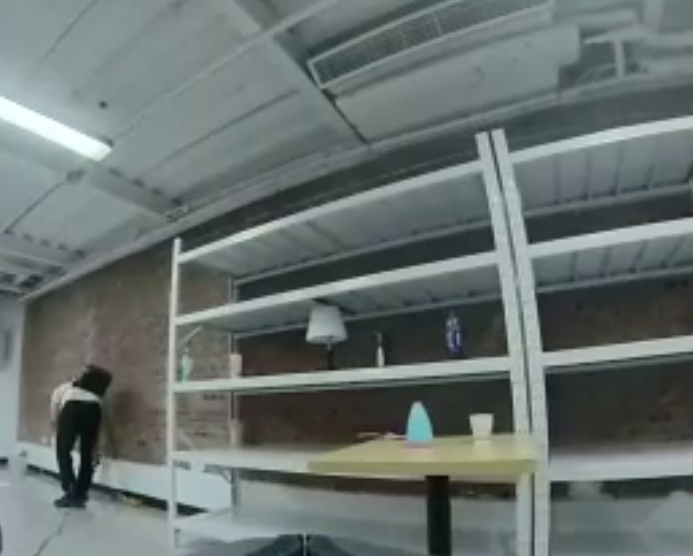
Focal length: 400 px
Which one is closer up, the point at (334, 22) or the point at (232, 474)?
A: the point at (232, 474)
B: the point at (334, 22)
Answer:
B: the point at (334, 22)
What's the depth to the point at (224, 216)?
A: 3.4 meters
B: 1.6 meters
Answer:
A: 3.4 meters
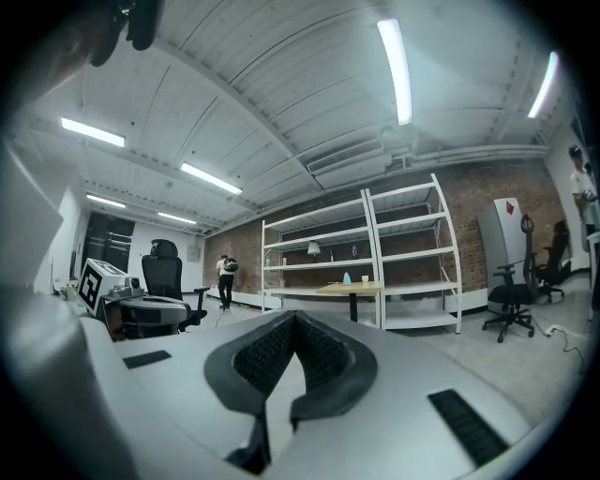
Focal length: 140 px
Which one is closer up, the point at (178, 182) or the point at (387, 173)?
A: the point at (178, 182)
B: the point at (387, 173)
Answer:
B: the point at (387, 173)
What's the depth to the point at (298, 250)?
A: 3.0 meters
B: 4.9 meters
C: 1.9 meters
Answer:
A: 3.0 meters
